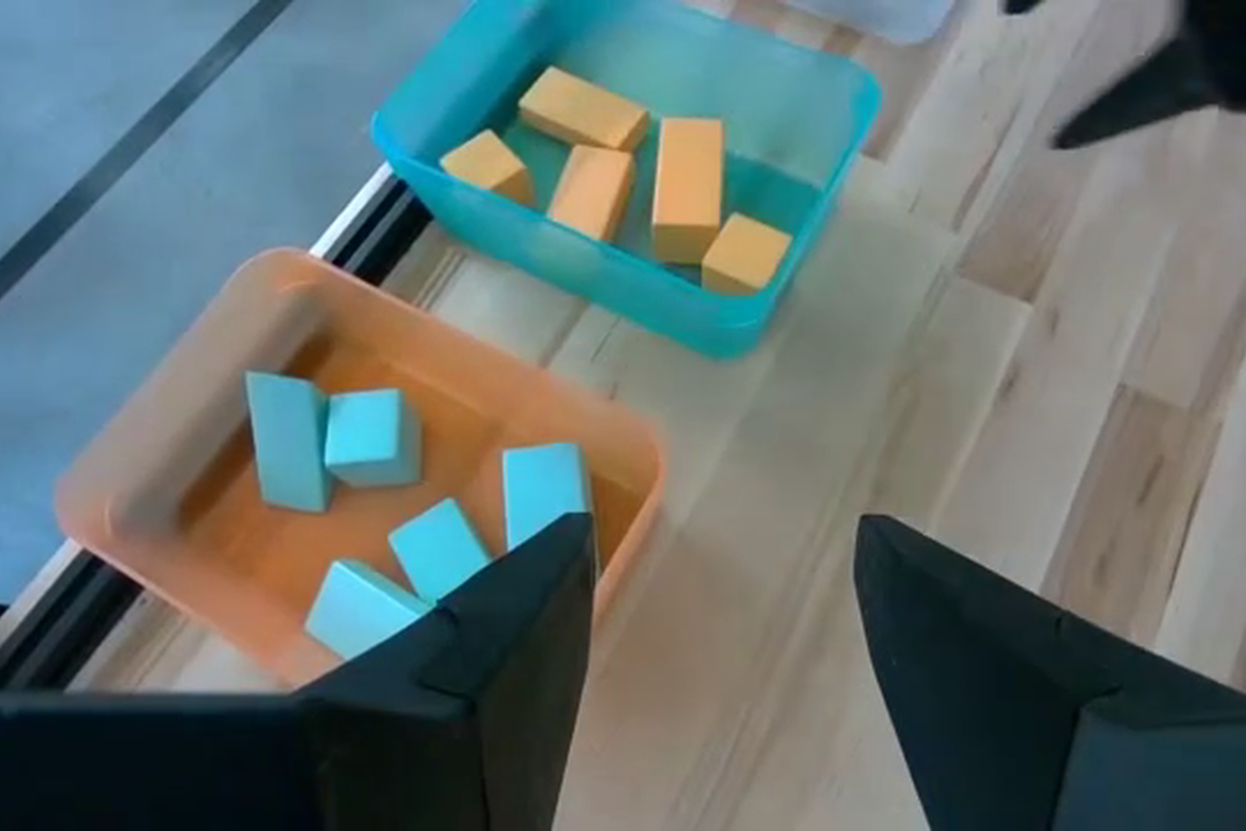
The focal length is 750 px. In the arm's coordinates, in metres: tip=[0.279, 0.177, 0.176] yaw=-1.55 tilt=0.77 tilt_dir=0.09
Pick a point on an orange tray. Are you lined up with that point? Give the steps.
Orange tray: pixel (160, 506)
Where the gripper would land if lowered vertically: (735, 678)
Error right in the image ≈ -0.226 m
Error up in the image ≈ 0.063 m
Image right, in the arm's axes = (cos(yaw), sin(yaw)) = (cos(-1.55), sin(-1.55)) = (0.021, -1.000)
Image up, in the arm's axes = (-sin(yaw), cos(yaw)) = (1.000, 0.021)
Move = error right · image right + error up · image up = -0.226 · (0.021, -1.000) + 0.063 · (1.000, 0.021) = (0.058, 0.227) m
Target = tip + move = (0.279, 0.177) + (0.058, 0.227) = (0.337, 0.404) m
Length of the move = √(0.058² + 0.227²) = 0.234 m
Lined up (within 0.02 m)? 0.234 ≥ 0.02, so no
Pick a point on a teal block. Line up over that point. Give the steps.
Teal block: pixel (287, 402)
Where the gripper would land if lowered vertically: (735, 678)
Error right in the image ≈ -0.172 m
Error up in the image ≈ 0.099 m
Image right, in the arm's axes = (cos(yaw), sin(yaw)) = (cos(-1.55), sin(-1.55)) = (0.021, -1.000)
Image up, in the arm's axes = (-sin(yaw), cos(yaw)) = (1.000, 0.021)
Move = error right · image right + error up · image up = -0.172 · (0.021, -1.000) + 0.099 · (1.000, 0.021) = (0.095, 0.174) m
Target = tip + move = (0.279, 0.177) + (0.095, 0.174) = (0.374, 0.351) m
Length of the move = √(0.095² + 0.174²) = 0.198 m
Lined up to begin with (within 0.02 m)? 0.198 ≥ 0.02, so no
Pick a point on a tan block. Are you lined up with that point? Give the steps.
Tan block: pixel (693, 137)
Where the gripper would land if lowered vertically: (735, 678)
Error right in the image ≈ -0.011 m
Error up in the image ≈ 0.230 m
Image right, in the arm's axes = (cos(yaw), sin(yaw)) = (cos(-1.55), sin(-1.55)) = (0.021, -1.000)
Image up, in the arm's axes = (-sin(yaw), cos(yaw)) = (1.000, 0.021)
Move = error right · image right + error up · image up = -0.011 · (0.021, -1.000) + 0.230 · (1.000, 0.021) = (0.230, 0.016) m
Target = tip + move = (0.279, 0.177) + (0.230, 0.016) = (0.509, 0.193) m
Length of the move = √(0.230² + 0.016²) = 0.231 m
Lined up (within 0.02 m)? 0.231 ≥ 0.02, so no
